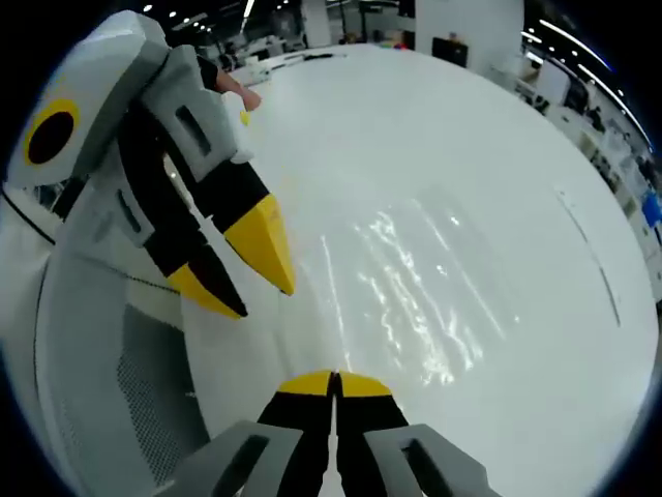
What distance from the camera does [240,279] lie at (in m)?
0.197

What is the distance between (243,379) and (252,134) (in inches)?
14.86

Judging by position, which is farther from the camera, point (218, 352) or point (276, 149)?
point (276, 149)

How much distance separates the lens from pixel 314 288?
187 mm

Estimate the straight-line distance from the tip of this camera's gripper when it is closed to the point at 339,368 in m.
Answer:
0.037

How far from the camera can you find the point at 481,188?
0.731ft

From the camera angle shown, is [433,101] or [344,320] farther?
[433,101]

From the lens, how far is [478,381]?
13.4 cm

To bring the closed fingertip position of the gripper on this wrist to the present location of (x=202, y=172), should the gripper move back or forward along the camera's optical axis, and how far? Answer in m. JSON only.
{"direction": "back", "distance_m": 0.043}

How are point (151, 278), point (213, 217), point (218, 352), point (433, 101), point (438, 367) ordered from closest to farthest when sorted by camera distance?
1. point (213, 217)
2. point (438, 367)
3. point (218, 352)
4. point (151, 278)
5. point (433, 101)

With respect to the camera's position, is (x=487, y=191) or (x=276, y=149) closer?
(x=487, y=191)

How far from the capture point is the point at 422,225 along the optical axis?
20.5 centimetres

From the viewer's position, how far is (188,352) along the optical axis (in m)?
0.168

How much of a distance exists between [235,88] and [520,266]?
29.4cm

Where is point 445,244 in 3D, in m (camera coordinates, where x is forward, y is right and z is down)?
(0.193, 0.110, -0.019)

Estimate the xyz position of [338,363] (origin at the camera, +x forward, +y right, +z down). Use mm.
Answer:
(157, 5, 76)

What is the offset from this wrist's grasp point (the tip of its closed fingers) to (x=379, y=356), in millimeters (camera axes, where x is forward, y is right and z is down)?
(29, 25, 16)

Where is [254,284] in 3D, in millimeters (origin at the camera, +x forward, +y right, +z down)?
(194, -71, 18)

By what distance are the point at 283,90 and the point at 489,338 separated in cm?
65.1

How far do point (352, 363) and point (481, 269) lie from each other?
14.9cm

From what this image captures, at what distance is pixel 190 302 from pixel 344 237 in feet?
0.565

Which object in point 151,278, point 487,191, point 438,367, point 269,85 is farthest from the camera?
point 269,85

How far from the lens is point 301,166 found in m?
0.262

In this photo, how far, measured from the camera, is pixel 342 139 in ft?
0.930

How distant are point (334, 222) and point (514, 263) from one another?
0.660ft

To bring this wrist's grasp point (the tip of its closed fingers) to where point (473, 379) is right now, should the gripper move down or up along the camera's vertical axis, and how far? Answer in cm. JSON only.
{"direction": "down", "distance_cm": 4.0}

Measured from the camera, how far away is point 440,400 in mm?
134
